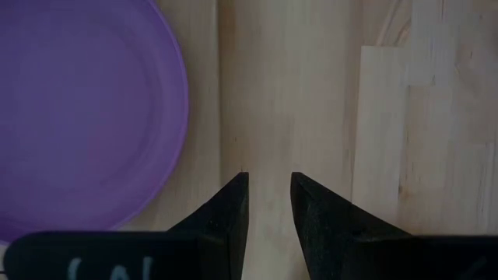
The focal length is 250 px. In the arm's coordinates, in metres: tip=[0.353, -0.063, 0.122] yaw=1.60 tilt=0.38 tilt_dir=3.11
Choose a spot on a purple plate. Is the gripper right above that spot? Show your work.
Purple plate: pixel (94, 96)
Spot straight below the gripper: (258, 166)
Error right in the image ≈ -0.133 m
Error up in the image ≈ 0.060 m
Image right, in the arm's axes = (cos(yaw), sin(yaw)) = (cos(1.60), sin(1.60)) = (-0.029, 1.000)
Image up, in the arm's axes = (-sin(yaw), cos(yaw)) = (-1.000, -0.029)
Move = error right × image right + error up × image up = -0.133 × (-0.029, 1.000) + 0.060 × (-1.000, -0.029) = (-0.056, -0.135) m
Goal = tip + move = (0.353, -0.063) + (-0.056, -0.135) = (0.297, -0.198) m
Distance to move = √((-0.056)² + (-0.135)²) = 0.146 m
Lined up (within 0.02 m)? 0.146 ≥ 0.02, so no
